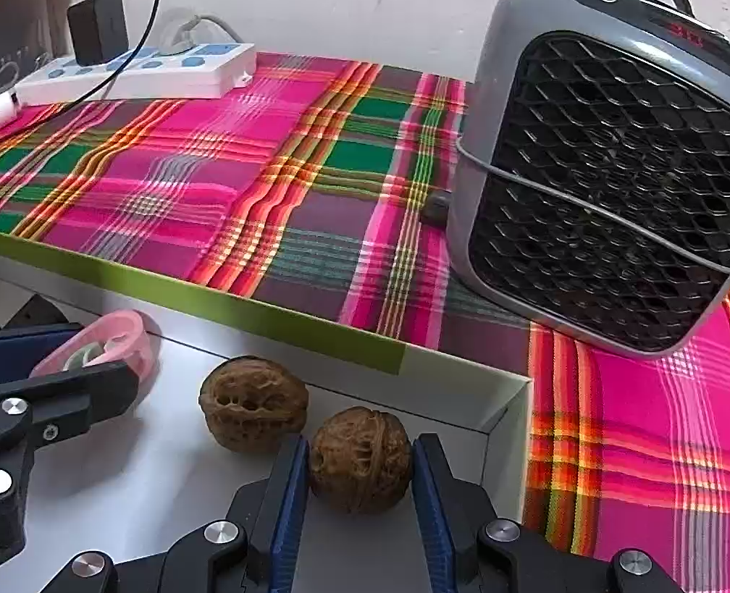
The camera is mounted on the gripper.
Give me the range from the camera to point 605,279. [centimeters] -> 13.8 cm
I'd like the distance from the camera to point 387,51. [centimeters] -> 41.8 cm
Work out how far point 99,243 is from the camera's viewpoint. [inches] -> 7.4 in
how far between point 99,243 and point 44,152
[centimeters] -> 14.8 cm
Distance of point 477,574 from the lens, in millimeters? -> 68 mm
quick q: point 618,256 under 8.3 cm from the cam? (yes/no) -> no
